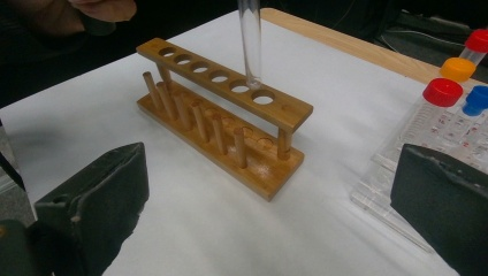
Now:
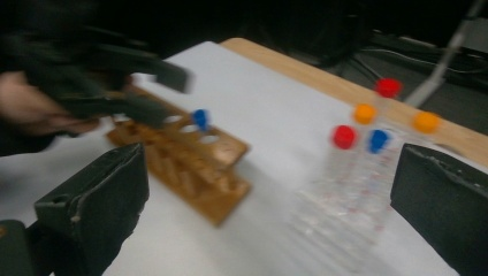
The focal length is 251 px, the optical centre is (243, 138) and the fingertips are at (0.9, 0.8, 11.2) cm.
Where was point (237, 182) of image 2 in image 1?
[289, 151]
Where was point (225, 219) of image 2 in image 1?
[277, 191]
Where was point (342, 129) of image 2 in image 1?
[442, 82]
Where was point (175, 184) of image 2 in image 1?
[220, 152]
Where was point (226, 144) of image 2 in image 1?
[285, 105]
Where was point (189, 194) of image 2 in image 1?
[236, 164]
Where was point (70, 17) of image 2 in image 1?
out of view
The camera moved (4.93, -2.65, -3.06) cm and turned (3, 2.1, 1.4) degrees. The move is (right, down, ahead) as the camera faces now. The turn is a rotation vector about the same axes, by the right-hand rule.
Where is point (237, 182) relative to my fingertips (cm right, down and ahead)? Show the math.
In image 1: (289, 151)
Lens distortion: small
With the camera's turn undone = (289, 151) rotated by (-3, -2.1, -1.4) degrees = (280, 163)
Disparity in x = 280 - 237 = 43 px
Pixels from centre = 280 - 243 = 37 px
Depth = (focal length * move right - pixels from centre * move ahead) / disparity = (251 * 4.93 - 37 * (-3.06)) / 43 = (1237.43 - (-113.22)) / 43 = 1350.65 / 43 = 31.4 cm
Right of the camera = (x - centre x) * depth / focal length = (237 - 243) * 31.4 / 251 = -0.8 cm
Down from the camera = (y - centre y) * depth / focal length = (182 - 138) * 31.4 / 251 = 5.5 cm
Offset = (right, down, depth) - fingertips = (-0.8, 5.5, 31.4) - (0.9, 0.8, 11.2) = (-1.7, 4.7, 20.2) cm
Between the fingers? no
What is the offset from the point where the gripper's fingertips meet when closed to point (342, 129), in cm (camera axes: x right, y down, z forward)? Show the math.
In image 1: (442, 82)
Lens distortion: small
With the camera's turn undone = (442, 82) rotated by (-3, -2.1, -1.4) degrees = (424, 92)
Disparity in x = 424 - 342 = 82 px
Pixels from centre = 424 - 243 = 181 px
Depth = (focal length * move right - pixels from centre * move ahead) / disparity = (251 * 4.93 - 181 * (-3.06)) / 82 = (1237.43 - (-553.86)) / 82 = 1791.29 / 82 = 21.8 cm
Right of the camera = (x - centre x) * depth / focal length = (342 - 243) * 21.8 / 251 = 8.6 cm
Down from the camera = (y - centre y) * depth / focal length = (129 - 138) * 21.8 / 251 = -0.8 cm
Offset = (right, down, depth) - fingertips = (8.6, -0.8, 21.8) - (0.9, 0.8, 11.2) = (7.7, -1.6, 10.6) cm
Between the fingers? no
